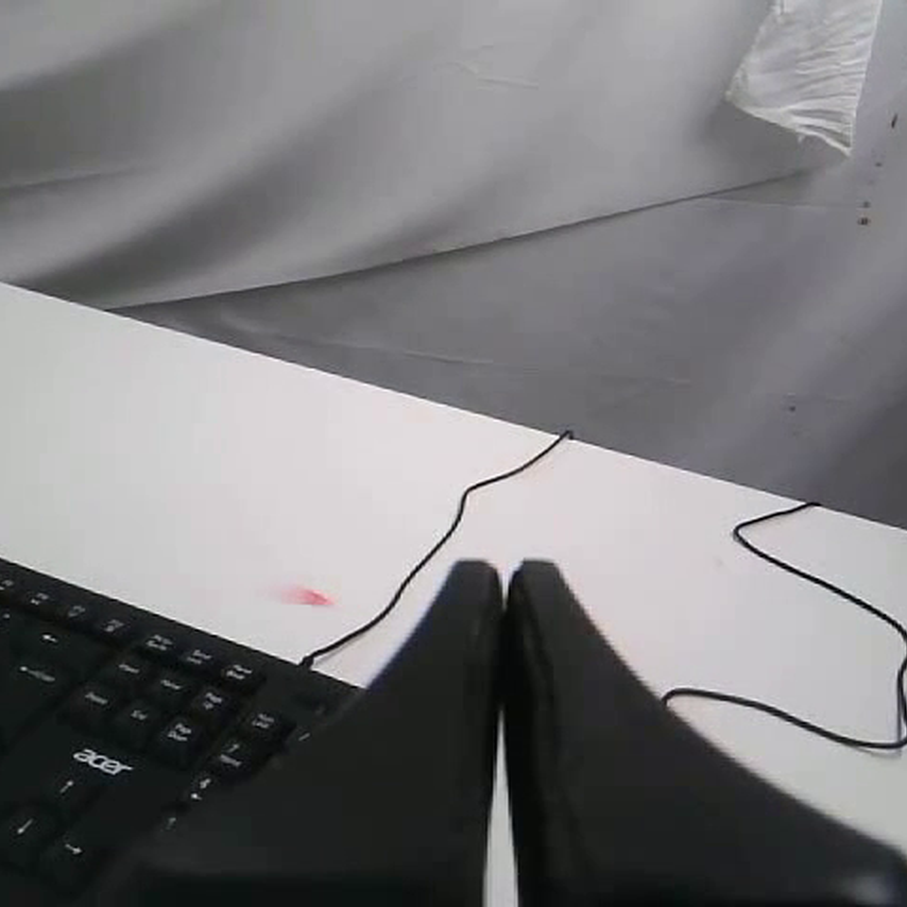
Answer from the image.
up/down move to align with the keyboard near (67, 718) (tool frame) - 0.155 metres down
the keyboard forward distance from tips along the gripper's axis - 0.190 metres
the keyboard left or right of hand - left
